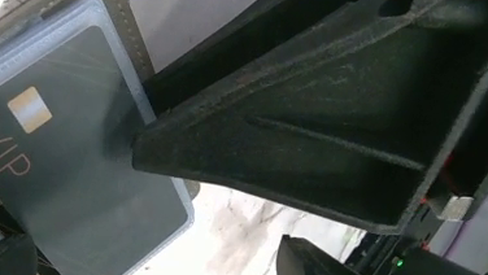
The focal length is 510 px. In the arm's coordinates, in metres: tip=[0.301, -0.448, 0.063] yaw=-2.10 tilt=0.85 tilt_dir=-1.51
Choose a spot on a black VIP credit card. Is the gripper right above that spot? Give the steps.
Black VIP credit card: at (36, 152)
Where the gripper would land: (102, 216)
Error right in the picture ≈ -0.021 m
Error up in the picture ≈ 0.028 m
Picture right, in the arm's axes = (cos(yaw), sin(yaw)) = (cos(-2.10), sin(-2.10)) = (-0.505, -0.863)
Picture up, in the arm's axes = (-sin(yaw), cos(yaw)) = (0.863, -0.505)
Move = error right · picture right + error up · picture up = -0.021 · (-0.505, -0.863) + 0.028 · (0.863, -0.505) = (0.035, 0.004) m
Goal = tip + move = (0.301, -0.448) + (0.035, 0.004) = (0.336, -0.444) m
Length of the move = √(0.035² + 0.004²) = 0.035 m
Lined up (within 0.02 m)? 0.035 ≥ 0.02, so no
